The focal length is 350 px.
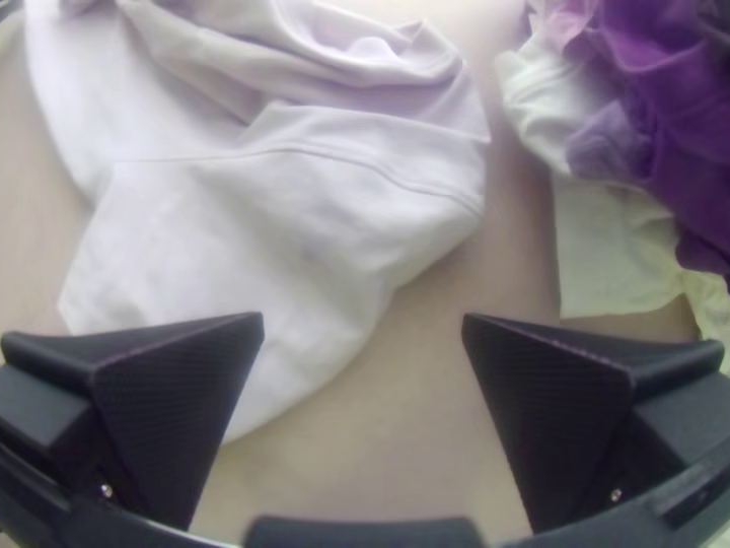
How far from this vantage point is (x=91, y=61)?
17.5cm

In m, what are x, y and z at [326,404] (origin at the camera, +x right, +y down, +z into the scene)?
(-0.019, 0.067, 0.168)

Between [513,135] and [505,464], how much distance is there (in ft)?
0.636

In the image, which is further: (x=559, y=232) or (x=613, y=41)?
(x=559, y=232)

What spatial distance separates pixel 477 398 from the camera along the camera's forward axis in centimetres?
17.1

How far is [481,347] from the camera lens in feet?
0.331

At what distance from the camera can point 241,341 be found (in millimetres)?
96

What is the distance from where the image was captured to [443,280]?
0.175 meters

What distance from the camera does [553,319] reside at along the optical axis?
0.175 m

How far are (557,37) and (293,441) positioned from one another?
25.1 centimetres

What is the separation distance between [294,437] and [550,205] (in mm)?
191

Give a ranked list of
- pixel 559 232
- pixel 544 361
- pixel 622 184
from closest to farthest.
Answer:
pixel 544 361 → pixel 622 184 → pixel 559 232

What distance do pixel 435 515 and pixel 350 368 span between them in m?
0.106

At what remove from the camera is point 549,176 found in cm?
18.1

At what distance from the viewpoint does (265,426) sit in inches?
6.50

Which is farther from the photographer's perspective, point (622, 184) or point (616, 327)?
point (616, 327)

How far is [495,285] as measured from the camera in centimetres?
17.6

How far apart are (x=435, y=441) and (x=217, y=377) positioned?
130mm

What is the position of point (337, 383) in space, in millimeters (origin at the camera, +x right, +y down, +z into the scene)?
(-14, 55, 169)

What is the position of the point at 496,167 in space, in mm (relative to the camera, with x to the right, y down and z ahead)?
(75, -59, 181)

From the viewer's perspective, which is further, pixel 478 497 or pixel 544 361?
pixel 478 497

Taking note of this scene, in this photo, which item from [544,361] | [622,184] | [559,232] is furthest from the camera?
[559,232]

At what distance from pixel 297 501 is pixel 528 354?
159 millimetres
